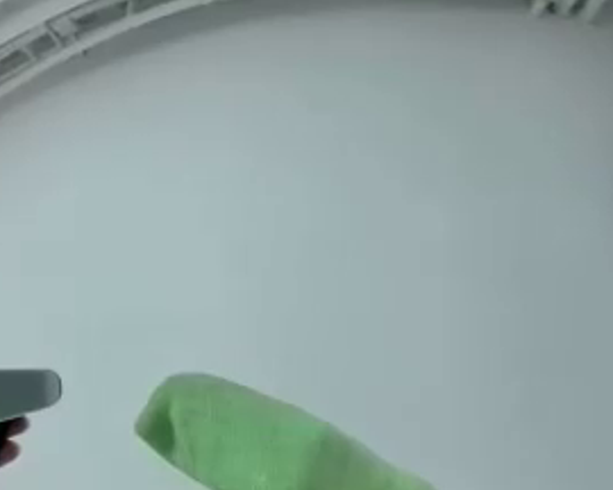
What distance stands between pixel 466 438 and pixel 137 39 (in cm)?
200.5

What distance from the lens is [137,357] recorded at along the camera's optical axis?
3.012 ft

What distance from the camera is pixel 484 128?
1.153 meters

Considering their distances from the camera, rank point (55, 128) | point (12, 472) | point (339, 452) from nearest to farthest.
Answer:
1. point (339, 452)
2. point (12, 472)
3. point (55, 128)

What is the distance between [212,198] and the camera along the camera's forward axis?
3.590 feet

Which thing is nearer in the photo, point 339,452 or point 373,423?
point 339,452

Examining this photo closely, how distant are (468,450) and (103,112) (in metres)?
1.756

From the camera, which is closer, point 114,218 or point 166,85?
point 114,218

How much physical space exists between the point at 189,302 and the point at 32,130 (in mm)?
1171

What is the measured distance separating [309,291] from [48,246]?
960 millimetres

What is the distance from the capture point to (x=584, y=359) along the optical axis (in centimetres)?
85.0

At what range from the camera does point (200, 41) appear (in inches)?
54.36

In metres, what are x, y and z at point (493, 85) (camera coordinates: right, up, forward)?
(0.695, 0.633, 1.229)

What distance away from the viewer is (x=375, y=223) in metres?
1.032

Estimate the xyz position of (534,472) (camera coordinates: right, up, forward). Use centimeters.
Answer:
(67.7, -60.9, 73.5)

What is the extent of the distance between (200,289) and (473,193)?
88.9 cm

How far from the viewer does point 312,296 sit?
0.959m

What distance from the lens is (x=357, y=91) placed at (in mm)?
1223

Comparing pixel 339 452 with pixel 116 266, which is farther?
pixel 116 266

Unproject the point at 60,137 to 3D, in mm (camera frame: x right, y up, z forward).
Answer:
(-998, 500, 1269)

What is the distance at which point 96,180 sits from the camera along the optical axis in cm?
116.5

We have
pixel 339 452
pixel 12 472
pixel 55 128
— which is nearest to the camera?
pixel 339 452

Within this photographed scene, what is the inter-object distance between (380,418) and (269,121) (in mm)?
1010
